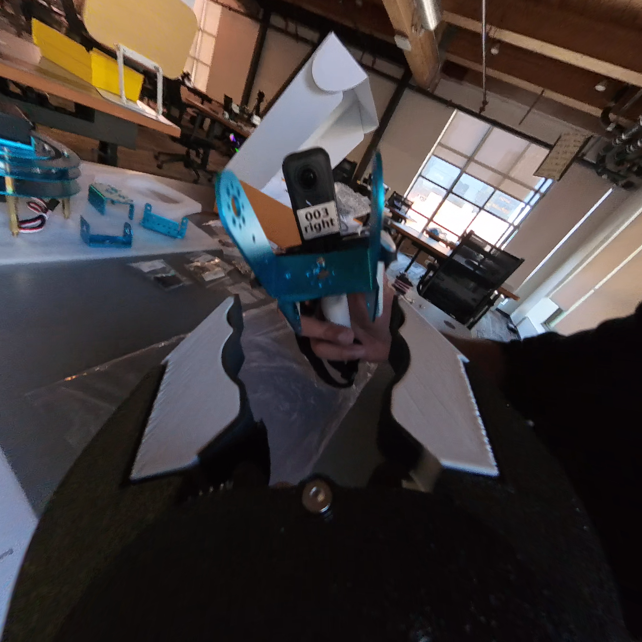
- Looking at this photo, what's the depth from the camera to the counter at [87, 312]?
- Around 23.9 cm.
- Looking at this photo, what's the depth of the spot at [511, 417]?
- Around 7.2 cm.
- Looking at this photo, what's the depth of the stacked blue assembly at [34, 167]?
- Around 24.7 cm.
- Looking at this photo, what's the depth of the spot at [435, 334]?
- Around 10.3 cm.
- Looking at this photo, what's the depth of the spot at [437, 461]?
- Around 6.1 cm.
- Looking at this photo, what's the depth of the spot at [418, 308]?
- Around 69.1 cm.
